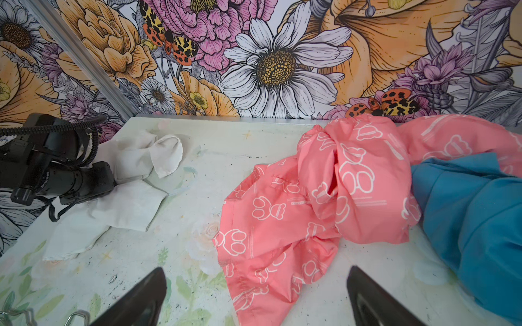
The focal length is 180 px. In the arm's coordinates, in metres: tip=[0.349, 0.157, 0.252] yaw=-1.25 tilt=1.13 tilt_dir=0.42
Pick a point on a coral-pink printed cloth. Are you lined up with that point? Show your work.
Coral-pink printed cloth: pixel (336, 191)
Going straight down, the gripper lands at: (284, 304)
Offset right in the picture ≈ 0.082 m
Offset up in the picture ≈ 0.101 m
Picture right, in the arm's axes = (cos(yaw), sin(yaw)) = (cos(-1.25), sin(-1.25)) = (0.315, -0.949)
Picture up, in the arm's axes = (-sin(yaw), cos(yaw)) = (0.949, 0.315)
Move = offset right × picture right + offset up × picture up = 0.082 × (0.315, -0.949) + 0.101 × (0.949, 0.315) = (0.122, -0.046) m
New position = tip + move = (0.349, 0.157) + (0.122, -0.046) = (0.471, 0.111) m
Length of the move = √(0.122² + (-0.046)²) = 0.130 m
Lined up (within 0.02 m)? 0.130 ≥ 0.02, so no
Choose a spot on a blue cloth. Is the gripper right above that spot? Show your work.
Blue cloth: pixel (468, 196)
Going straight down, the gripper lands at: (284, 304)
Offset right in the picture ≈ 0.239 m
Offset up in the picture ≈ 0.094 m
Picture right, in the arm's axes = (cos(yaw), sin(yaw)) = (cos(-1.25), sin(-1.25)) = (0.315, -0.949)
Picture up, in the arm's axes = (-sin(yaw), cos(yaw)) = (0.949, 0.315)
Move = offset right × picture right + offset up × picture up = 0.239 × (0.315, -0.949) + 0.094 × (0.949, 0.315) = (0.164, -0.197) m
New position = tip + move = (0.349, 0.157) + (0.164, -0.197) = (0.513, -0.040) m
Length of the move = √(0.164² + (-0.197)²) = 0.256 m
Lined up (within 0.02 m)? 0.256 ≥ 0.02, so no
